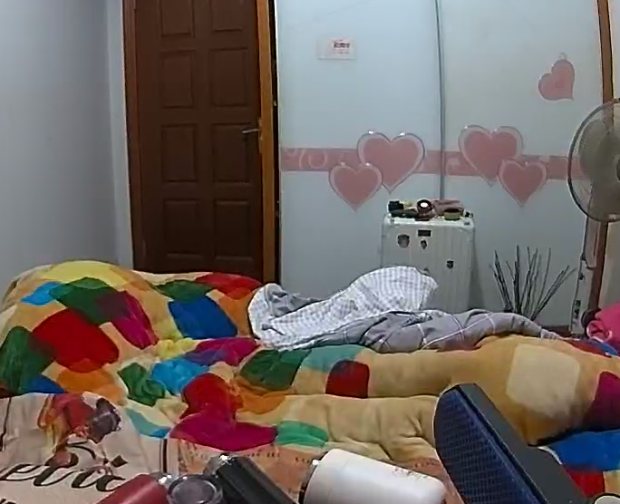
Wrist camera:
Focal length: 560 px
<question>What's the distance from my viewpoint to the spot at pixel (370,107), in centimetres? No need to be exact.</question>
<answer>233cm from the camera.</answer>
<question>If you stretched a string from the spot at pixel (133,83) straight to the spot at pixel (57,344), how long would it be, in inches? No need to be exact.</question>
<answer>Straight line: 94in.</answer>
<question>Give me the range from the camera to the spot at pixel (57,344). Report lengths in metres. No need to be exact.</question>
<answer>0.98m from the camera.</answer>
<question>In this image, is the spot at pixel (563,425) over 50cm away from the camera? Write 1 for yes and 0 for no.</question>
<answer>1</answer>
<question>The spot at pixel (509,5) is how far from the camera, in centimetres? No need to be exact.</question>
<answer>About 215cm from the camera.</answer>
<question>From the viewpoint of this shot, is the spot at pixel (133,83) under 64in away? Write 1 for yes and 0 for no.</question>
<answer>0</answer>
